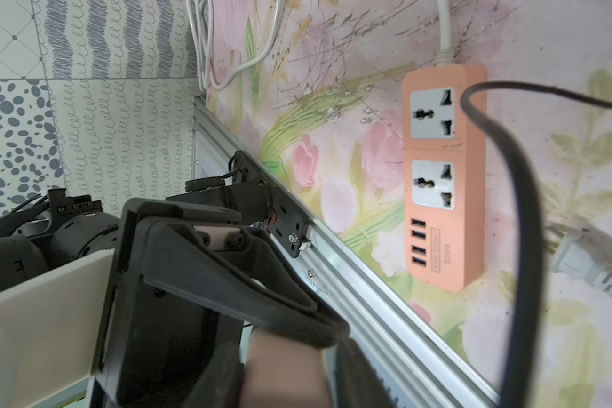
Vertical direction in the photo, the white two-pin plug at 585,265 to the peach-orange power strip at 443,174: up.
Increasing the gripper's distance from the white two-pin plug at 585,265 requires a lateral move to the left.
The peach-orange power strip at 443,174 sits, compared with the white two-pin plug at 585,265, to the left in the photo.
